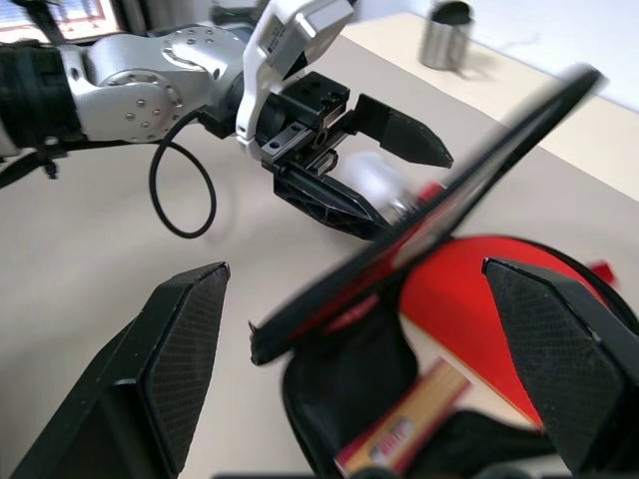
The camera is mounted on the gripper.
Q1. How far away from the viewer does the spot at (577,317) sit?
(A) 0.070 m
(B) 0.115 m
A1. A

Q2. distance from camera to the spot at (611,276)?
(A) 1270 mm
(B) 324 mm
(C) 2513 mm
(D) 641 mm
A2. B

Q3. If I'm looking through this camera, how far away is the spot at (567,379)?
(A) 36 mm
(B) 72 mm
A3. B

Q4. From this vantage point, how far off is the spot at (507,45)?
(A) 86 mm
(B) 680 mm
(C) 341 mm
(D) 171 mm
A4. B

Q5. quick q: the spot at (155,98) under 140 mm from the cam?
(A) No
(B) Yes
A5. A

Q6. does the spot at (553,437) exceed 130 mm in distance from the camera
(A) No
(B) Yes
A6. A

